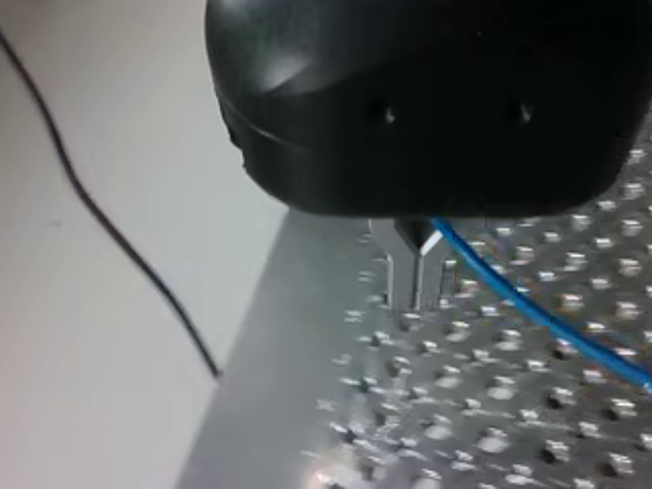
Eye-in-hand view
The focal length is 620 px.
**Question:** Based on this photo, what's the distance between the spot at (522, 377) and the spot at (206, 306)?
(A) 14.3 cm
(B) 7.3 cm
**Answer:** (A) 14.3 cm

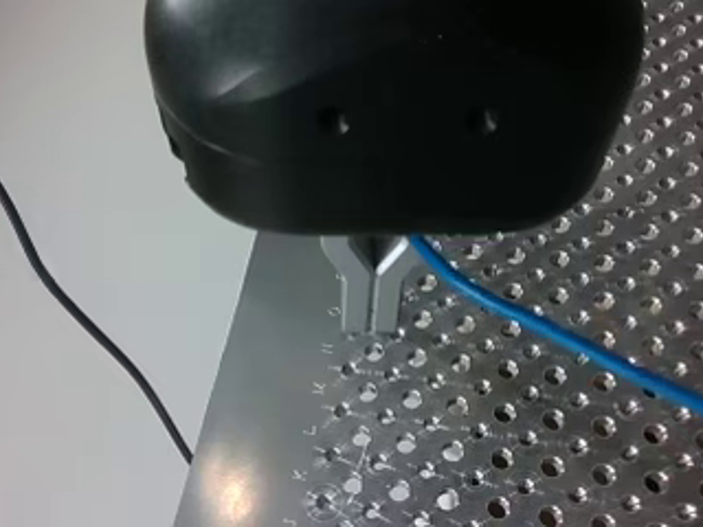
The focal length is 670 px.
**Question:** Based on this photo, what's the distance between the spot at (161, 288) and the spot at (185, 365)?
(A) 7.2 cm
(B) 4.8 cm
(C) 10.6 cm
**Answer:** (B) 4.8 cm

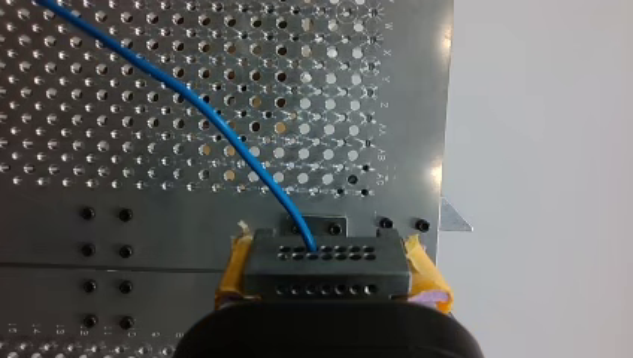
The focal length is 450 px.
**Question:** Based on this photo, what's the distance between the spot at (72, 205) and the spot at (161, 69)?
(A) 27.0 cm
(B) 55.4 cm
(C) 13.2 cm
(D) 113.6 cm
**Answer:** (C) 13.2 cm

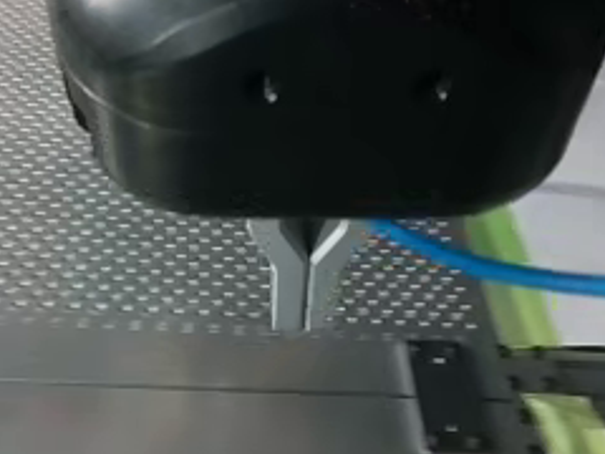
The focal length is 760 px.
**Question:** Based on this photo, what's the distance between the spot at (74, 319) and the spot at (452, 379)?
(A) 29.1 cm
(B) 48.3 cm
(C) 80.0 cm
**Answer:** (A) 29.1 cm

